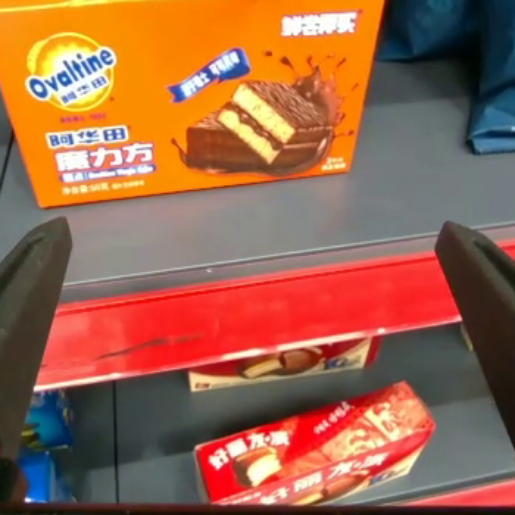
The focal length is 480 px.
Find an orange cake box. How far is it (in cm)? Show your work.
Pixel: (184, 87)
Opposite edges: (3, 96), (364, 96)
Apparent span = 364 − 3 = 361 px
Physical span ≈ 17.5 cm
Distance from the camera = focal length × physical span ÷ apparent span = 480 × 17.5 ÷ 361 = 23.3 cm
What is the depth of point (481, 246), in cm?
10.9
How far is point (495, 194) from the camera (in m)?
0.262
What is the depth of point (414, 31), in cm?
37.2
